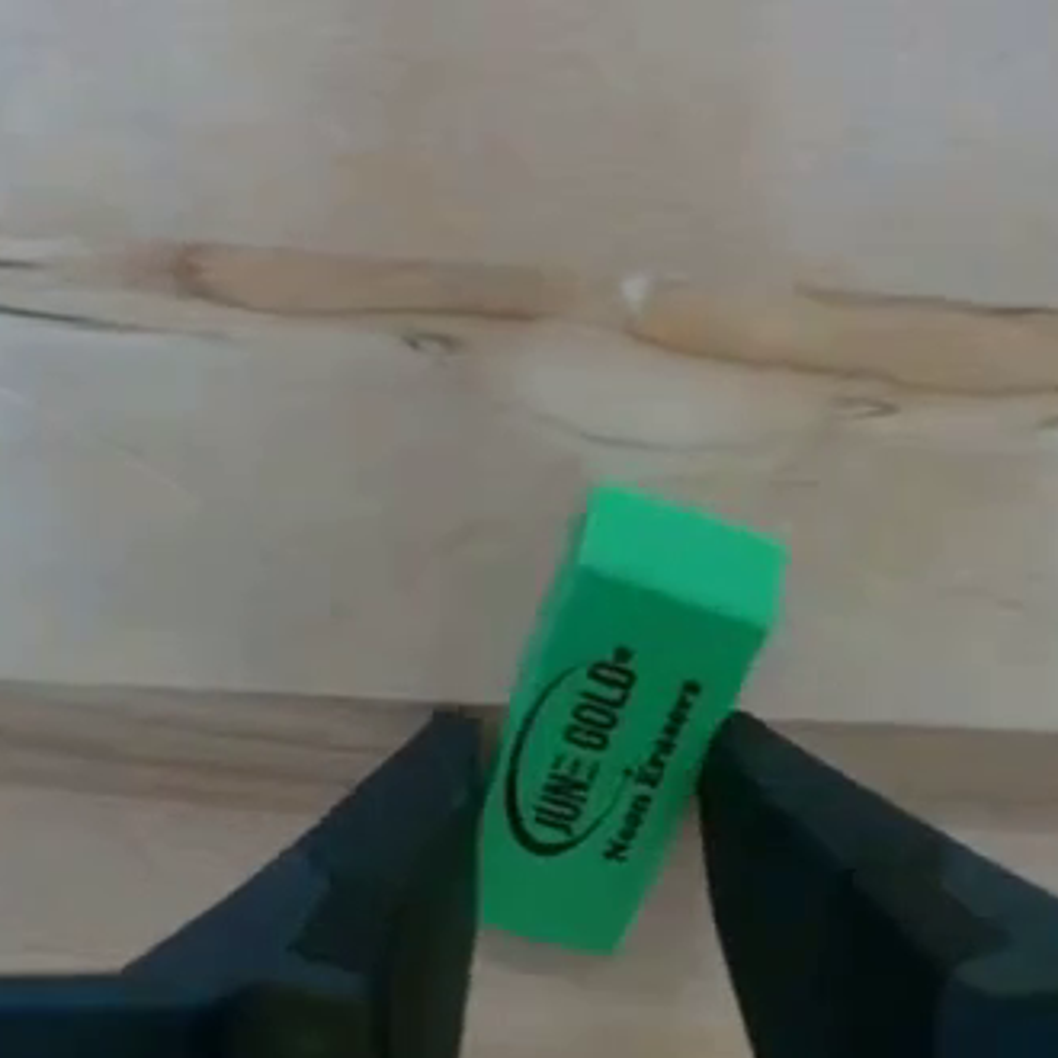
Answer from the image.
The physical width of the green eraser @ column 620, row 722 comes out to 1.9 cm.
